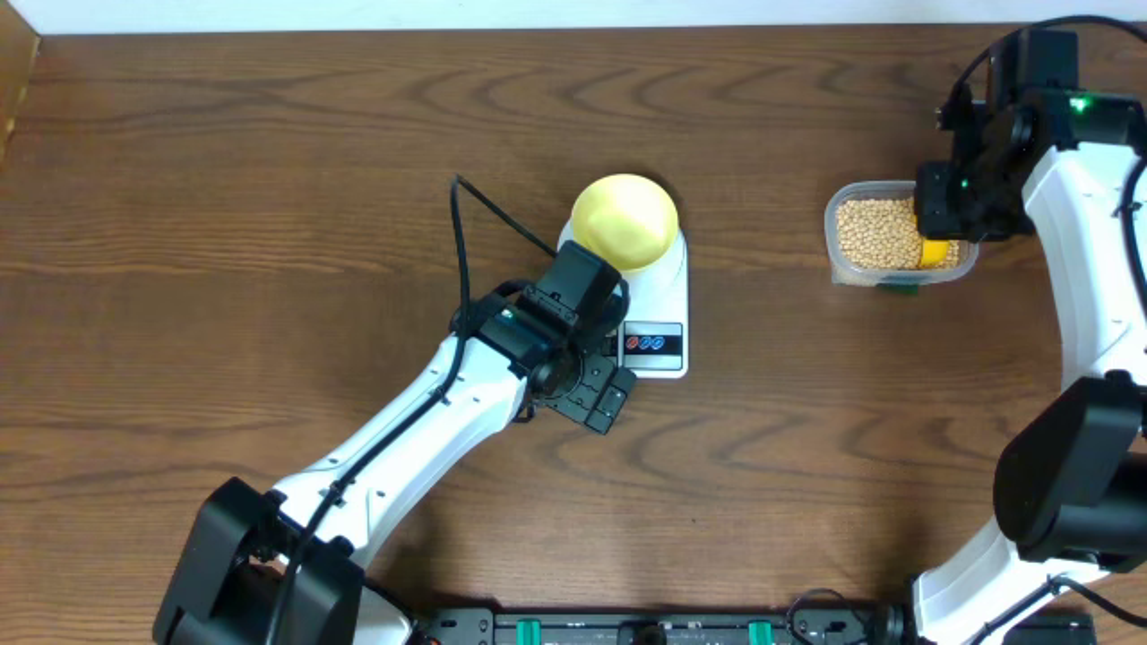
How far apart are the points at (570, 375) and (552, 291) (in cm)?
9.5
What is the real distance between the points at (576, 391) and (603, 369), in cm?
3.1
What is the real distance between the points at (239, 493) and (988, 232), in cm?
63.7
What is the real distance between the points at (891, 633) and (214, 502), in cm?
55.8
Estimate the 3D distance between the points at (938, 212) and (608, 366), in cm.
32.3
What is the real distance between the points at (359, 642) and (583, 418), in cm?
26.6
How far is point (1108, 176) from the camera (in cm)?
51.5
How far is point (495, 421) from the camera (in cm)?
55.5
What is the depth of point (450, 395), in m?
0.522
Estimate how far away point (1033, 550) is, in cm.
49.4
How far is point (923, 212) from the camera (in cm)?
72.7
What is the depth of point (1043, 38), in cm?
61.3
